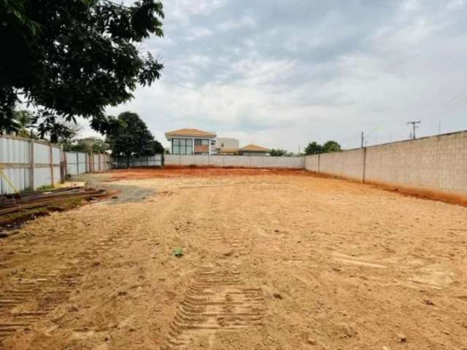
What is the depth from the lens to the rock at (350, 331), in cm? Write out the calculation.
Edges: (344, 326), (355, 337)
Actual span parallel to the image plane ≈ 11.4 cm
Span in pixels = sqrt((355 - 344)^2 + (337 - 326)^2) = 16 px
Focal length ≈ 270 px
Depth = focal length * actual span / span in pixels = 270 * 11.4 / 16 = 192.4 cm
